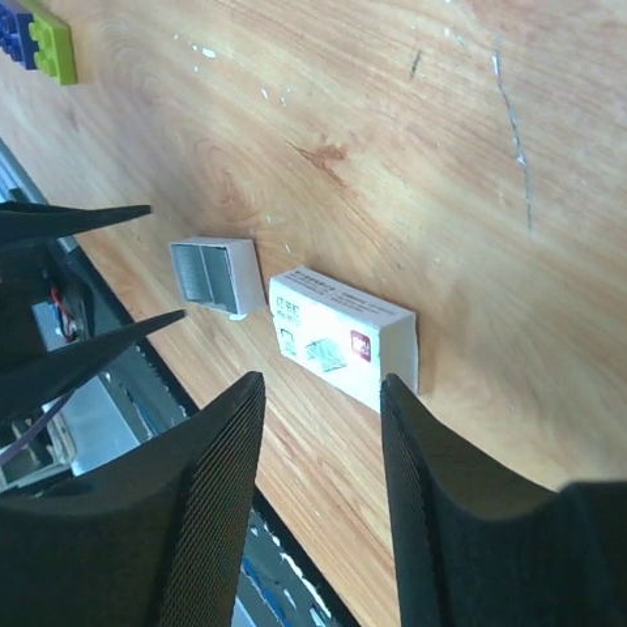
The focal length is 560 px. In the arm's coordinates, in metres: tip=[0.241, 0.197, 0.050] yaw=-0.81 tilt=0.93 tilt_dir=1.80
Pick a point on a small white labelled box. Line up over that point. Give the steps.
Small white labelled box: at (346, 333)
Going straight down, the gripper lands at: (381, 356)
Gap right in the image ≈ -0.012 m
Gap up in the image ≈ 0.003 m
Image right, in the arm's axes = (cos(yaw), sin(yaw)) = (cos(-0.81), sin(-0.81)) = (0.689, -0.724)
Image up, in the arm's axes = (-sin(yaw), cos(yaw)) = (0.724, 0.689)
Move = gap right × image right + gap up × image up = -0.012 × (0.689, -0.724) + 0.003 × (0.724, 0.689) = (-0.006, 0.011) m
Goal = tip + move = (0.241, 0.197) + (-0.006, 0.011) = (0.235, 0.208) m
Length of the move = √((-0.006)² + 0.011²) = 0.013 m
Already lined up (within 0.02 m)? 0.013 < 0.02, so yes
